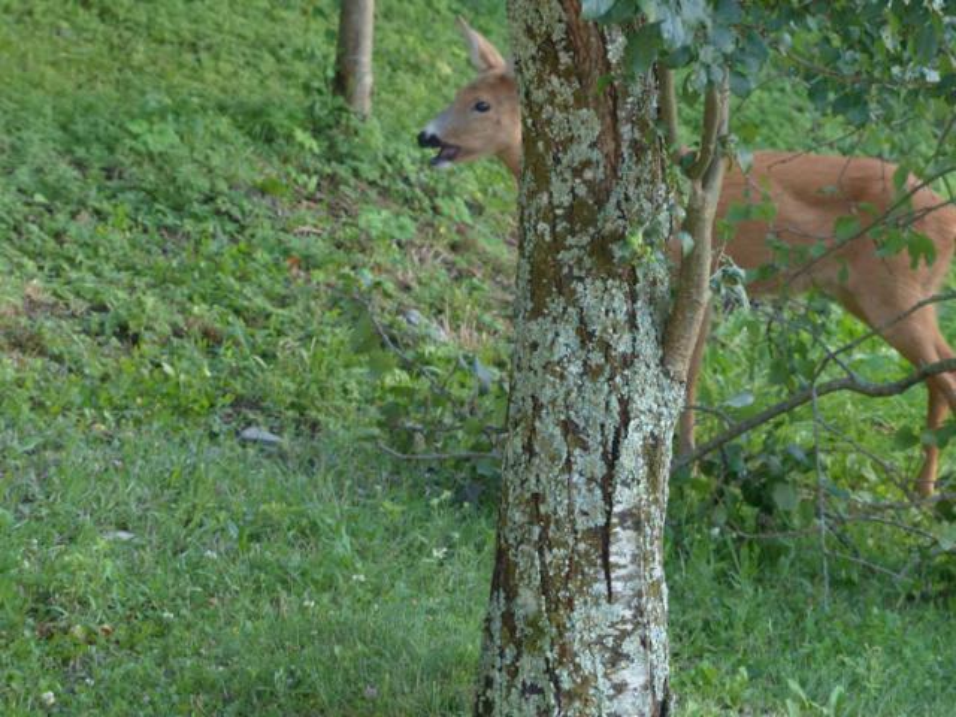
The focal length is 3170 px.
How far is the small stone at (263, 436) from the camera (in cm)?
1332.4
